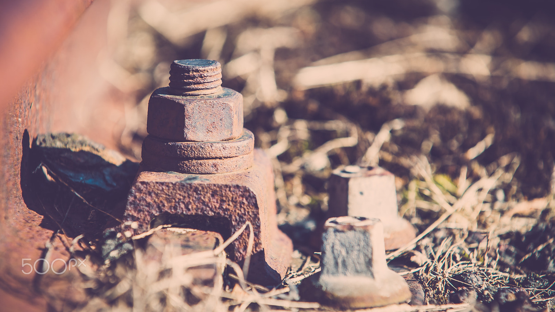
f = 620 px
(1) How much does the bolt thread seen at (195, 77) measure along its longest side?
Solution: 2.2 cm
